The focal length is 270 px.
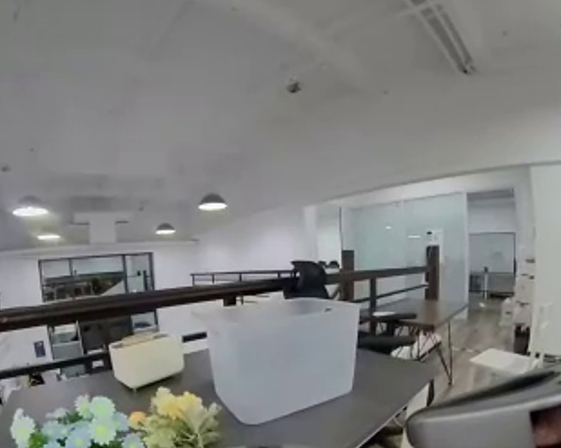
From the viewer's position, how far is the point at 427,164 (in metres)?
3.519

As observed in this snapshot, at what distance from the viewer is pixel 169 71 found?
3.020 m

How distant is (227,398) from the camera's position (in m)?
0.492

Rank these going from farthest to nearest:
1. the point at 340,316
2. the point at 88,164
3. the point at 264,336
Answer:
the point at 88,164, the point at 340,316, the point at 264,336

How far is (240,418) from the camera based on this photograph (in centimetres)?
44.9

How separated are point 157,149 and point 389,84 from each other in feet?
11.623

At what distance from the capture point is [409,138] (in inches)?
143.21

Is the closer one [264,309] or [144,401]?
[144,401]

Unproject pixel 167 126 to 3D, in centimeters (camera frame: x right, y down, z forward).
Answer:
(-158.3, -150.0, 392.9)

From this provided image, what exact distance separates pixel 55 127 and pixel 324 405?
175.44 inches

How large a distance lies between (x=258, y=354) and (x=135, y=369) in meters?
0.400

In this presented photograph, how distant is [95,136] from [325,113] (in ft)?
10.983

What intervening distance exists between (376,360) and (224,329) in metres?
0.589

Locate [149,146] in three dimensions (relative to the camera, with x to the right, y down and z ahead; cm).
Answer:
(-202.7, -133.9, 424.3)

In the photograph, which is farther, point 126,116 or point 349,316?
point 126,116

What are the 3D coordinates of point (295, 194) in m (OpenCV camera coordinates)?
(0.254, -0.511, 4.978)

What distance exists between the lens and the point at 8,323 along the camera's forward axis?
58.6cm

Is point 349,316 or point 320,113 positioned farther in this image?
point 320,113

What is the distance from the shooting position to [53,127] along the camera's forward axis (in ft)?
10.250

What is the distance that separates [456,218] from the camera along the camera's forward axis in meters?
4.604

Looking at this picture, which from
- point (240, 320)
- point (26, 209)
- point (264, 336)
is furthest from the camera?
point (26, 209)

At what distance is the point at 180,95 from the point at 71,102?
4.408 feet

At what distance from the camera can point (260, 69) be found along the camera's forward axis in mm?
3290
